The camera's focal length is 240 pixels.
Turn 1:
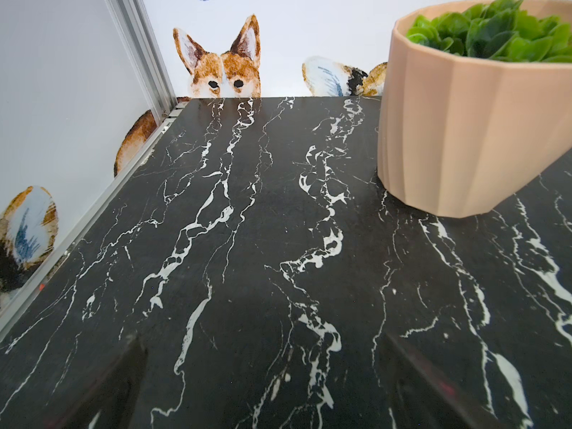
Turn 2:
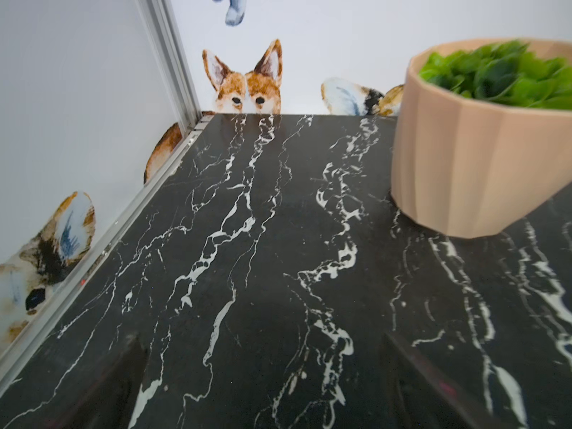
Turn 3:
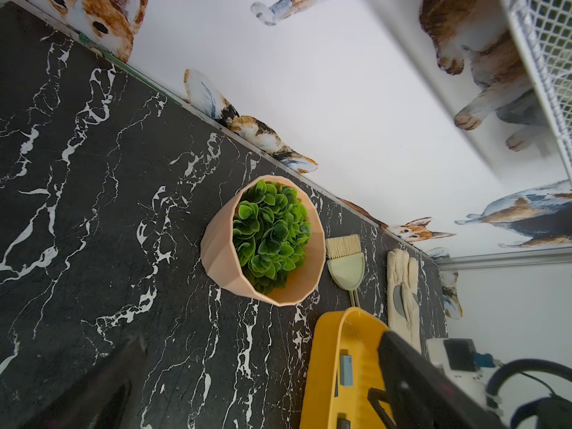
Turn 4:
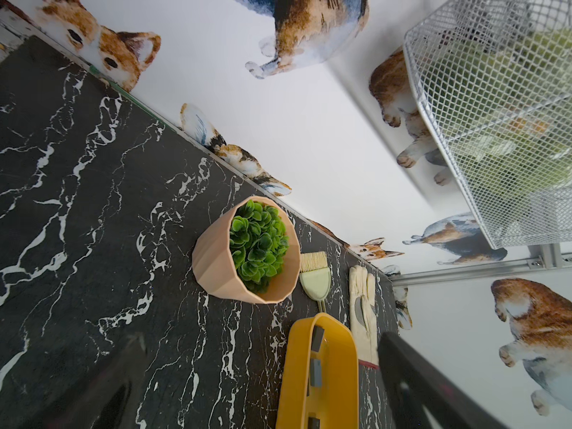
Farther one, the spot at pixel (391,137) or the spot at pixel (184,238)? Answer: The spot at pixel (391,137).
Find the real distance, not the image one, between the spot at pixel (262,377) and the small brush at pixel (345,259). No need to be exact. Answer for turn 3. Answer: 26 cm.
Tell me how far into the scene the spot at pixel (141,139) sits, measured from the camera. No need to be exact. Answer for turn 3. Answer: 30 cm.
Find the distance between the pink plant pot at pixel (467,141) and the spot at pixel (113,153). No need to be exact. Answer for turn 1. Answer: 42 cm.
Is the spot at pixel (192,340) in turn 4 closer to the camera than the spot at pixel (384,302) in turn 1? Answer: No.
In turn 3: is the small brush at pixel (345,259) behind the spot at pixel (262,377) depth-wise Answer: Yes.
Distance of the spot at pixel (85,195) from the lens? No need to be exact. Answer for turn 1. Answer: 30 cm.
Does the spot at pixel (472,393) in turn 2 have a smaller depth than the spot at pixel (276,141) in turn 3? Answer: Yes.
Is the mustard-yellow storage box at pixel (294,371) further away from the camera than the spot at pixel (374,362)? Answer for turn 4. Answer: No.
